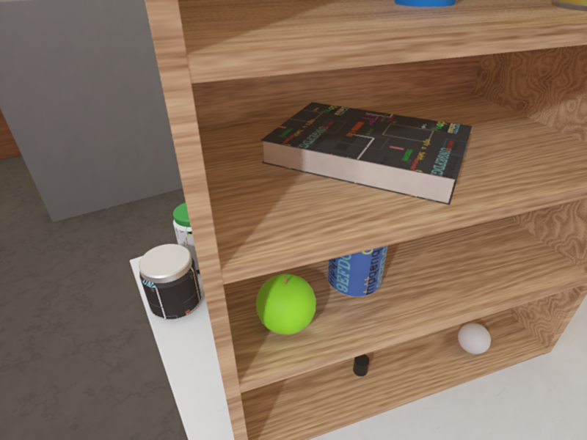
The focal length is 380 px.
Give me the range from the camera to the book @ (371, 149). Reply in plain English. Somewhere near 0.375 metres.
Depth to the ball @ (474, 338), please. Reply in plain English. About 0.532 metres from the camera.
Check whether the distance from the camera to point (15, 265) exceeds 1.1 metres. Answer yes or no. Yes.
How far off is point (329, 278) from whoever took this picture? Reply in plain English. Roughly 0.460 metres.
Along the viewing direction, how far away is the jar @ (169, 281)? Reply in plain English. That's 0.579 metres.
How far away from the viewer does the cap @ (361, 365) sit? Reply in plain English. Roughly 0.513 metres from the viewpoint.
